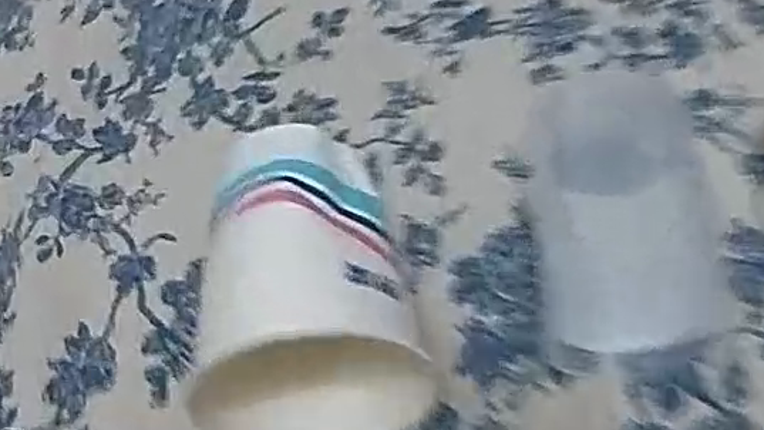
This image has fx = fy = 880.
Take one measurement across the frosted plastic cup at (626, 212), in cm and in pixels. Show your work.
True size ≈ 8.9 cm
Edge pixels: (609, 73), (645, 353)
Apparent size = √((645 − 609)² + (353 − 73)²) = 282 px
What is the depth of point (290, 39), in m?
0.372
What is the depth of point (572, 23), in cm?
35.8
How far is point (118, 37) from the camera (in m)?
0.387
